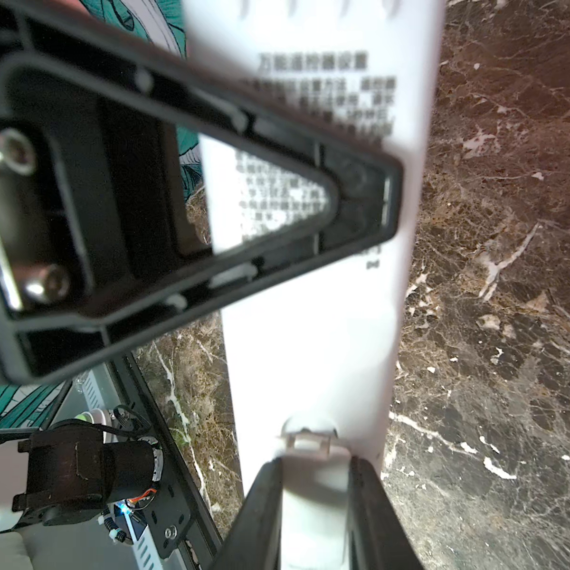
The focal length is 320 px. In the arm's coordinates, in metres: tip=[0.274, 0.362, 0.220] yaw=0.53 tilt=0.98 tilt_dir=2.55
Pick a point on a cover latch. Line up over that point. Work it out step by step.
Cover latch: at (308, 438)
Going straight down, the gripper lands at: (309, 478)
Gap right in the image ≈ 0.006 m
Gap up in the image ≈ 0.010 m
Image right, in the arm's axes = (cos(yaw), sin(yaw)) = (cos(0.53), sin(0.53)) = (0.863, 0.506)
Image up, in the arm's axes = (-sin(yaw), cos(yaw)) = (-0.506, 0.863)
Move = gap right × image right + gap up × image up = 0.006 × (0.863, 0.506) + 0.010 × (-0.506, 0.863) = (0.000, 0.012) m
New position = tip + move = (0.274, 0.362) + (0.000, 0.012) = (0.274, 0.374) m
Length of the move = √(0.000² + 0.012²) = 0.012 m
Lined up to begin with (within 0.02 m)? 0.012 < 0.02, so yes
